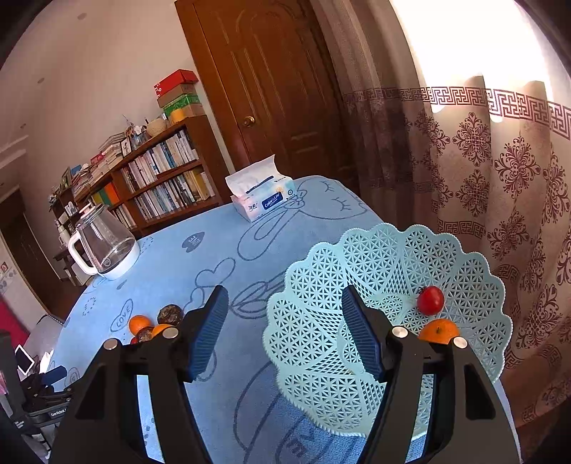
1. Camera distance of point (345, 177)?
52.7in
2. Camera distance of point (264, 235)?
15.7in
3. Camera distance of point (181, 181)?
51.6in
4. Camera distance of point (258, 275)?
12.5in
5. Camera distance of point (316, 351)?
7.1in
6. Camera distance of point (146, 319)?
10.8in
